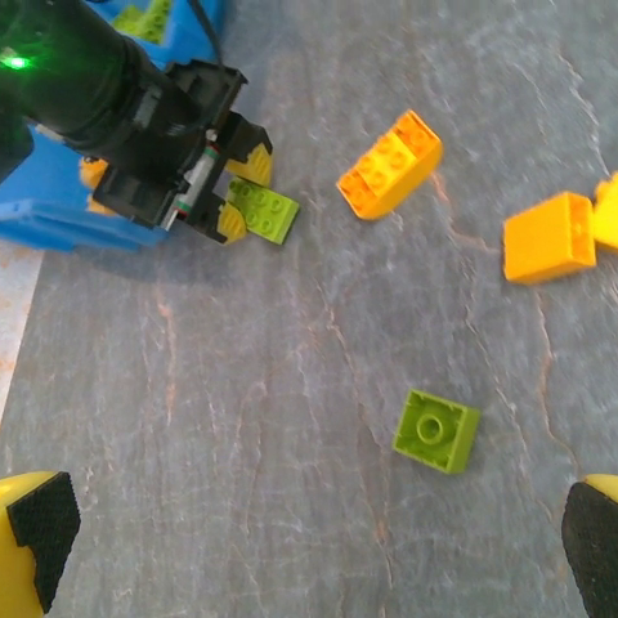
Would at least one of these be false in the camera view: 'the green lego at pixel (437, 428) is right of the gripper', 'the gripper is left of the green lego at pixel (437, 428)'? no
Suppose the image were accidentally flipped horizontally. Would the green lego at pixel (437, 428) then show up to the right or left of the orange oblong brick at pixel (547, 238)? right
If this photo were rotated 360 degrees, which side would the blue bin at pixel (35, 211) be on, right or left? left
